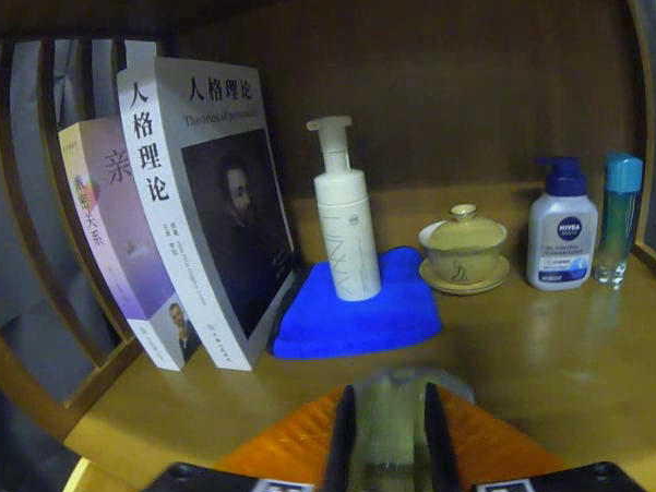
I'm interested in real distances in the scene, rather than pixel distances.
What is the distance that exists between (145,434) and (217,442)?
66 mm

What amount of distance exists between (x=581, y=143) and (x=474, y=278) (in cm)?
20.3

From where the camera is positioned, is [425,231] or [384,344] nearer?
[384,344]

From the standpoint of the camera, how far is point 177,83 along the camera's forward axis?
20.0cm

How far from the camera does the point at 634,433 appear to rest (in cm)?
11.8

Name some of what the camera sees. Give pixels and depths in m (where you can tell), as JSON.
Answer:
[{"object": "slatted side panel", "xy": [18, 203]}, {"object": "counter", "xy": [585, 367], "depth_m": 0.183}]

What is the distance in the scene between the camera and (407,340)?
0.256m

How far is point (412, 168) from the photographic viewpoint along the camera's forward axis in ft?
1.153

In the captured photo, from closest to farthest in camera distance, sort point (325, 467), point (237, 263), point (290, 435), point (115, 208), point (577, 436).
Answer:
point (325, 467)
point (290, 435)
point (577, 436)
point (115, 208)
point (237, 263)

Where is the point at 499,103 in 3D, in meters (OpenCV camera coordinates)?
(0.162, -0.165, 0.297)

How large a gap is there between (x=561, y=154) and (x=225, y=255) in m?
0.334

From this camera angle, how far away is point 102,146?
211 millimetres

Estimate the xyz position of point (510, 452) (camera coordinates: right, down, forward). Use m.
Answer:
(0.047, 0.067, 0.074)

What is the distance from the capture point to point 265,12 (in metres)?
0.312

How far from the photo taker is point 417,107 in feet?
1.058

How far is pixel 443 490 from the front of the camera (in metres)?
0.062

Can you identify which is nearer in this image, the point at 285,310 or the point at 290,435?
the point at 290,435

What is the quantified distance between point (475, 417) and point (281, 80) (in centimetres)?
37.6
